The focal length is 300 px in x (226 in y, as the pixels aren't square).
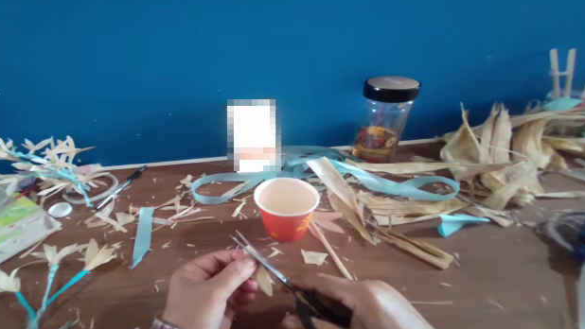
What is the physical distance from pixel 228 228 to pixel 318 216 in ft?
0.407

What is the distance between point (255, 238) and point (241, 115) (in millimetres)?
242

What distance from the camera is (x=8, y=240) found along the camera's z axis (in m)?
0.345

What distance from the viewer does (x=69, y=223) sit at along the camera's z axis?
0.390 metres

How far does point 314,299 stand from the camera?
11.99 inches

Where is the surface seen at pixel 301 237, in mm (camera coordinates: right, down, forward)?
(7, 122, 409)

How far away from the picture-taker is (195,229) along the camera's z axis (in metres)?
0.405

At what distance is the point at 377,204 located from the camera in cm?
46.9

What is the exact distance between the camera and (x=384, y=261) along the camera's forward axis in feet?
1.295

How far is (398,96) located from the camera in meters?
0.442

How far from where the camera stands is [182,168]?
511 mm

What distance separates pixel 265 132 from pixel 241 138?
4.0cm

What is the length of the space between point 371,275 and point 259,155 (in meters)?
0.249

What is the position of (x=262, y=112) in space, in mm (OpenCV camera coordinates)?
(-49, -113, 476)

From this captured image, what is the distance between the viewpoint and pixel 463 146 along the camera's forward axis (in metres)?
0.578

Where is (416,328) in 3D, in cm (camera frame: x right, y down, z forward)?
(8.5, 15.7, 26.6)
